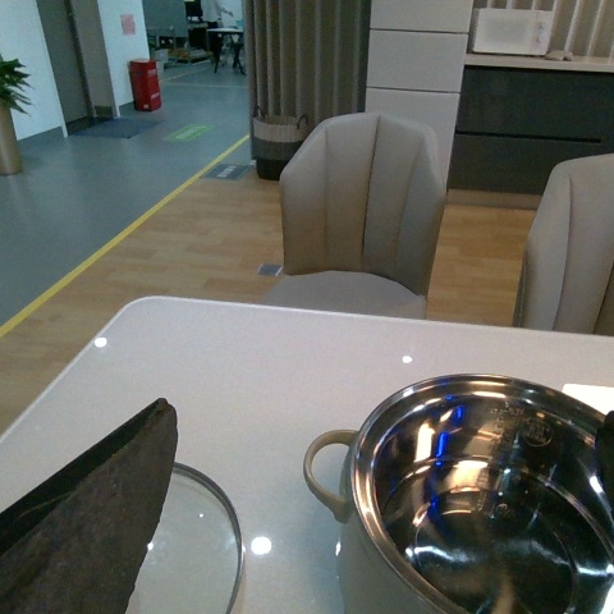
Operator: wrist cam: the pot near (471, 505) above or below the jaws' center line, how far
Robot: Down by 0.305 metres.
Operator: Along the line the hand is pointing, how far ahead of the fingertips does the pot near (471, 505) lie?
Robot: 0.231 metres.
Operator: What's the lateral misalignment of the pot near (471, 505) relative to the jaws?
Robot: Right by 0.110 metres.
